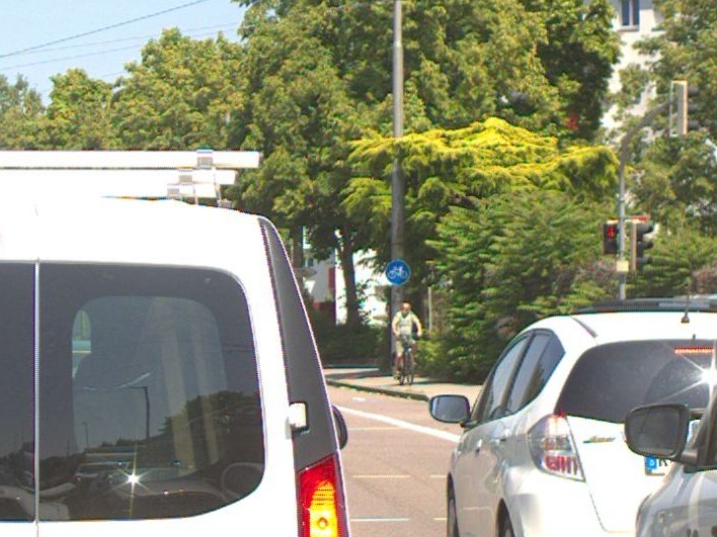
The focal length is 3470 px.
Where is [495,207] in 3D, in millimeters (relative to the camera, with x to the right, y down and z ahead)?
(2971, -1314, 75558)

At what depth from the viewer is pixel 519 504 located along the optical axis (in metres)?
16.8

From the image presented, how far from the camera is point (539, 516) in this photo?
16.0 metres

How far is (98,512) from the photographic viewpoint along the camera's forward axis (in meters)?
7.25

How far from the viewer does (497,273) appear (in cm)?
7512

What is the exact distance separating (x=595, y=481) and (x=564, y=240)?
5583cm

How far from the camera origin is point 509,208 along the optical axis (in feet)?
248

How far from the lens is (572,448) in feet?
52.3

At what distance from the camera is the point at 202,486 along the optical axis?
25.3 ft

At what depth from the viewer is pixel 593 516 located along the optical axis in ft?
51.8

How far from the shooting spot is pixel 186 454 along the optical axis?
7920 mm

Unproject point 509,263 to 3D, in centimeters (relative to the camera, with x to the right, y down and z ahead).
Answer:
(326, -10, 7510)

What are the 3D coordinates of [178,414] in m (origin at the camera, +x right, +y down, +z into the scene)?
(-0.41, 0.33, 7.92)
